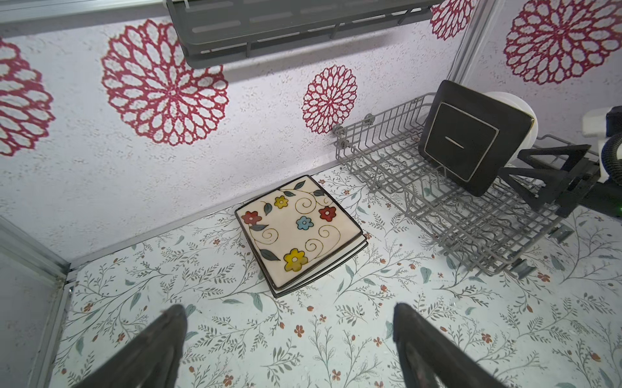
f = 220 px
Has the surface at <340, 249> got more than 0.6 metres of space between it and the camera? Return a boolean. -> false
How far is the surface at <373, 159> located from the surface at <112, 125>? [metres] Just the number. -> 0.635
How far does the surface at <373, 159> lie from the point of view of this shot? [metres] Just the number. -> 0.660
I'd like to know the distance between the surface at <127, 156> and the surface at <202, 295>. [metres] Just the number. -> 0.306
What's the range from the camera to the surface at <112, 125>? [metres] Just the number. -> 0.407
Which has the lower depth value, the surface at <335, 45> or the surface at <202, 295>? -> surface at <202, 295>
